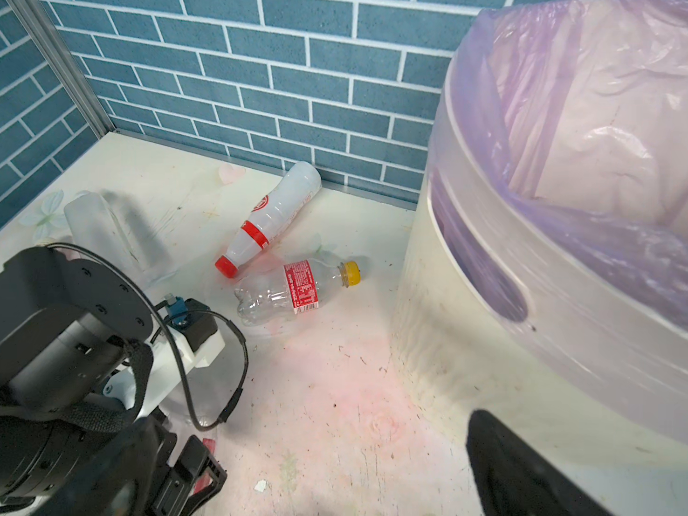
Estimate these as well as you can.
From the camera, which is not to the right of the other, the yellow cap at (353, 274) or the red cap at (227, 266)?
(a) the red cap (b) the yellow cap
Answer:
a
Suppose the red cap at (227, 266) is moved to where the yellow cap at (353, 274) now sits. Which way does it go in the image, right or left?
(a) left (b) right
Answer:
b
